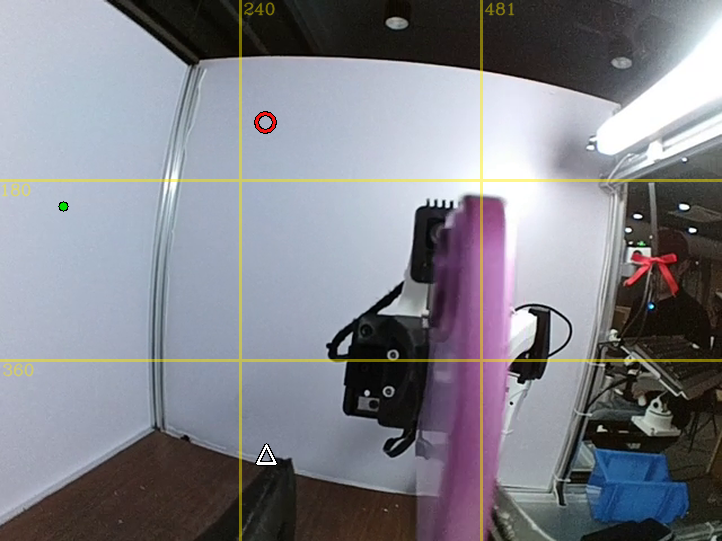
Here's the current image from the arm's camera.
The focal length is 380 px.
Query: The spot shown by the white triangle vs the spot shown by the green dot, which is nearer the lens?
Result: the spot shown by the green dot
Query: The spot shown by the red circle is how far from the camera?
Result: 31.9 in
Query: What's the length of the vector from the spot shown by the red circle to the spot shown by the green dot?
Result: 19.1 in
